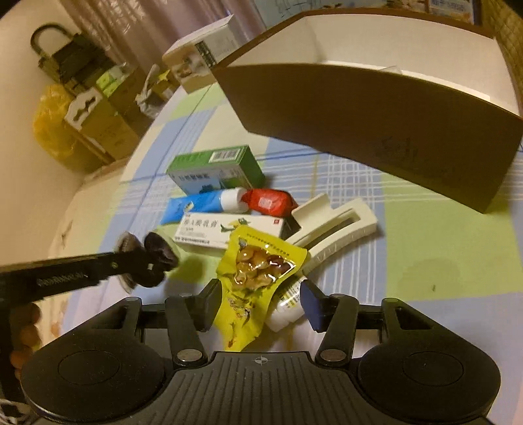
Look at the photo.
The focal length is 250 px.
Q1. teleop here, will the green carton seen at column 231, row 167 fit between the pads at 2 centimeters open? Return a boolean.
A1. false

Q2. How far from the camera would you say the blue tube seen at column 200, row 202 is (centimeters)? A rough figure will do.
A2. ~29 centimeters

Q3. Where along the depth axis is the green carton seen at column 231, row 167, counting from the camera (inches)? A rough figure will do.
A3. ~10 inches

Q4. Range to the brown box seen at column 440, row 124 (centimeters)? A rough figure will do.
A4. ~13 centimeters

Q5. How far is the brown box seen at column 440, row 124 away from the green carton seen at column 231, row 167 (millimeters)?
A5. ~200 millimeters

